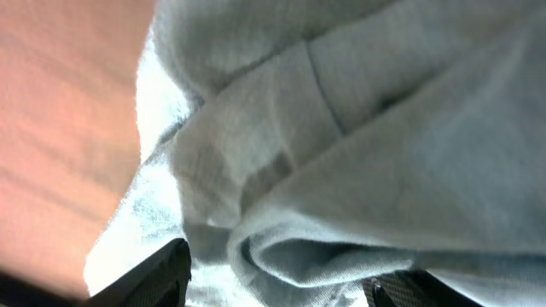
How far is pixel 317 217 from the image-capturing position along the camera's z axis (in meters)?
0.078

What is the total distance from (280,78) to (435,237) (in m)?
0.061

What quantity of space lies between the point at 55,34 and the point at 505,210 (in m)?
0.130

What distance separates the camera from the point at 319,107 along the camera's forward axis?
7.0cm

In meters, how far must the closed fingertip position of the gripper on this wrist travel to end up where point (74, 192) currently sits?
0.092

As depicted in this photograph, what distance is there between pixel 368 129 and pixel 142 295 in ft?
0.218

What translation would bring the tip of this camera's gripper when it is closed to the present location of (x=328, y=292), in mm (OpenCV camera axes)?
(20, 16, 3)

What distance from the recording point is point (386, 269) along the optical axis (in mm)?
75

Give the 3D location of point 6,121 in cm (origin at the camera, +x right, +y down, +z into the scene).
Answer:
(-10.0, -1.2, 10.2)

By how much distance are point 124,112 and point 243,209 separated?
4.8 cm

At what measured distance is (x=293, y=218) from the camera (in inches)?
3.17

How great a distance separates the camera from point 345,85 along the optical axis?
0.066 meters

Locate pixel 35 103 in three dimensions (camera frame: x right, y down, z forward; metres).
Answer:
(-0.081, -0.017, 0.093)

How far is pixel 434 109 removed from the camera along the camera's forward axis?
0.208 ft

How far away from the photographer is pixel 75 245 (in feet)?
0.497

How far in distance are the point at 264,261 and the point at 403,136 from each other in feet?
0.192

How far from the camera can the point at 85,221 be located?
0.436ft

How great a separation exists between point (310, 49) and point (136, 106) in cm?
5.5

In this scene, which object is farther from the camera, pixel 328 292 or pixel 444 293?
pixel 328 292

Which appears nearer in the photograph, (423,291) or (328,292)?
(423,291)

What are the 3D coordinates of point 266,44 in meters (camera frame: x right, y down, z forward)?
(-0.002, -0.026, 0.066)

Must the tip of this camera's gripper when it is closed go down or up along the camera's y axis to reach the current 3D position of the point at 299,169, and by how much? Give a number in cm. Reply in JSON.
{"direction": "up", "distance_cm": 2.9}

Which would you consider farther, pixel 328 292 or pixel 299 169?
pixel 328 292

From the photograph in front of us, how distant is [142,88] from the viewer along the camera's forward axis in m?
0.079

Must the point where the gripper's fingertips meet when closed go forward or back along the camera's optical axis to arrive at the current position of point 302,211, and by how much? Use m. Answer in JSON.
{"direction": "back", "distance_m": 0.017}
